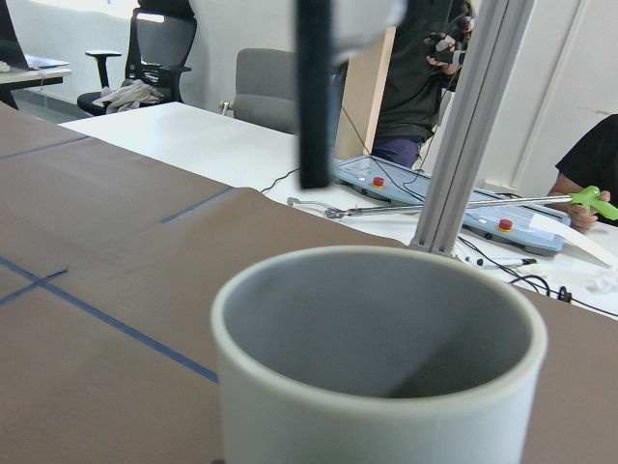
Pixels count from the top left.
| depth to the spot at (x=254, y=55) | 240.4 cm |
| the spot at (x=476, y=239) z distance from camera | 101.7 cm |
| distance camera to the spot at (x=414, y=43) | 148.1 cm |
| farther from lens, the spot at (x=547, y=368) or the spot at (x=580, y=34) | the spot at (x=580, y=34) |
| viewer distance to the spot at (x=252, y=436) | 13.0 cm |
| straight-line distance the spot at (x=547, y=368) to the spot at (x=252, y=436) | 51.5 cm |
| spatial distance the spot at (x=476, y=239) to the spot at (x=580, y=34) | 163.8 cm |
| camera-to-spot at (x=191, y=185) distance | 85.2 cm |
